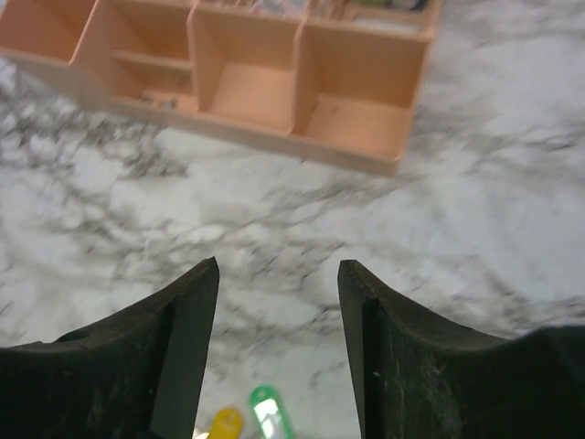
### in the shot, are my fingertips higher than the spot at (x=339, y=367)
Yes.

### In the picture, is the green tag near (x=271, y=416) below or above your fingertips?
In the picture, the green tag near (x=271, y=416) is below the fingertips.

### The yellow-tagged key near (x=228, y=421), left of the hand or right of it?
For the yellow-tagged key near (x=228, y=421), it's left.

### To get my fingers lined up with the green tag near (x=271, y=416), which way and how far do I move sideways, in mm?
Estimate: 11 mm to the left.

